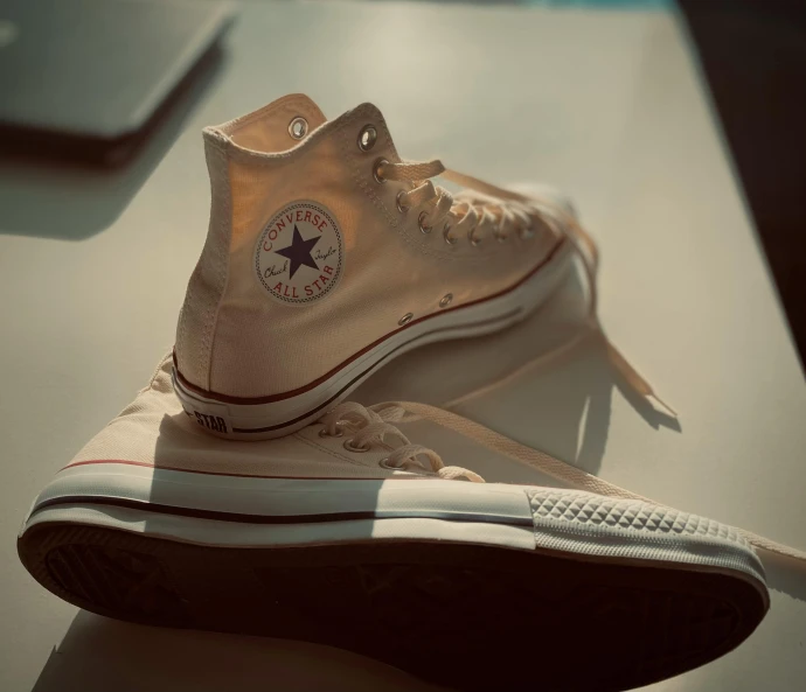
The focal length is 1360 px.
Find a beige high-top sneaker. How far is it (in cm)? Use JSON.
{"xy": [387, 551], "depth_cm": 50.9}
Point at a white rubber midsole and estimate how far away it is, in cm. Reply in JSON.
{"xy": [353, 514], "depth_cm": 52.4}
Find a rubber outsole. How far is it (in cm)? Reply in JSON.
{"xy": [415, 605], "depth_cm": 51.3}
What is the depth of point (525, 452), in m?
0.64
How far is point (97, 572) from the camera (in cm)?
52.6
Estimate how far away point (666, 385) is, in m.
0.71
